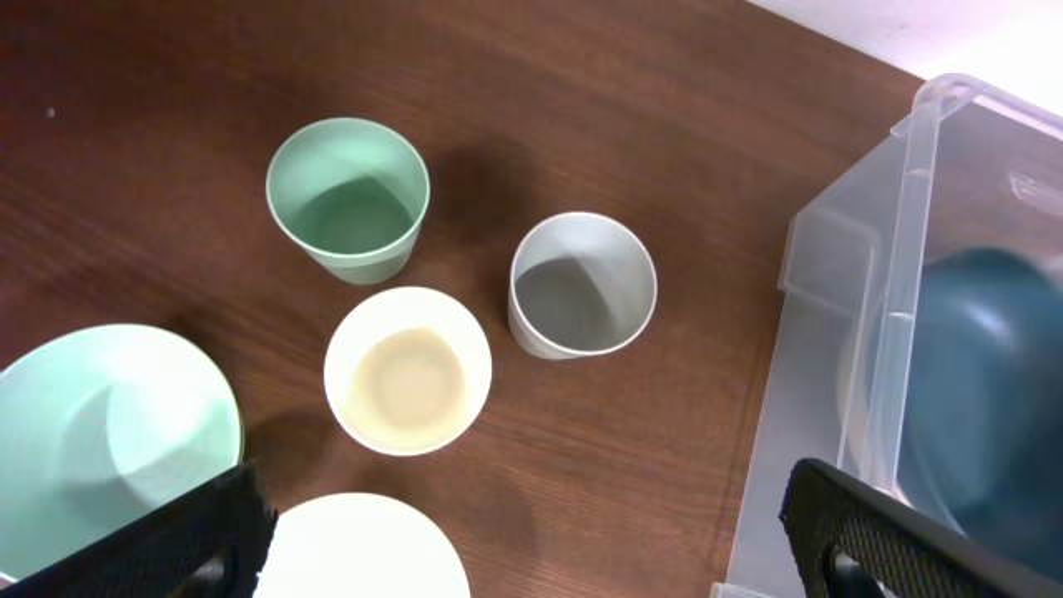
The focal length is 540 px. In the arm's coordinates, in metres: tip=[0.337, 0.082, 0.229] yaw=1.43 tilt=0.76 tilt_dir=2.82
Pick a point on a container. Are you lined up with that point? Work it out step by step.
Container: at (950, 191)
Where the gripper would land, going straight down: (459, 468)
Error right in the picture ≈ 0.309 m
Error up in the picture ≈ 0.177 m
Picture right, in the arm's axes = (cos(yaw), sin(yaw)) = (cos(1.43), sin(1.43)) = (0.140, 0.990)
Picture up, in the arm's axes = (-sin(yaw), cos(yaw)) = (-0.990, 0.140)
Move = error right * picture right + error up * picture up = 0.309 * (0.140, 0.990) + 0.177 * (-0.990, 0.140) = (-0.132, 0.331) m
New position = tip + move = (0.337, 0.082) + (-0.132, 0.331) = (0.205, 0.413) m
Distance to move = sqrt((-0.132)^2 + 0.331^2) = 0.356 m
Lined up (within 0.02 m)? 0.356 >= 0.02, so no
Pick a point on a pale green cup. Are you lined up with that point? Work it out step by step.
Pale green cup: at (349, 173)
Where the gripper would land, going straight down: (459, 468)
Error right in the picture ≈ -0.074 m
Error up in the picture ≈ 0.164 m
Picture right, in the arm's axes = (cos(yaw), sin(yaw)) = (cos(1.43), sin(1.43)) = (0.140, 0.990)
Picture up, in the arm's axes = (-sin(yaw), cos(yaw)) = (-0.990, 0.140)
Move = error right * picture right + error up * picture up = -0.074 * (0.140, 0.990) + 0.164 * (-0.990, 0.140) = (-0.173, -0.050) m
New position = tip + move = (0.337, 0.082) + (-0.173, -0.050) = (0.164, 0.032) m
Distance to move = sqrt((-0.173)^2 + (-0.050)^2) = 0.180 m
Lined up (within 0.02 m)? 0.180 >= 0.02, so no
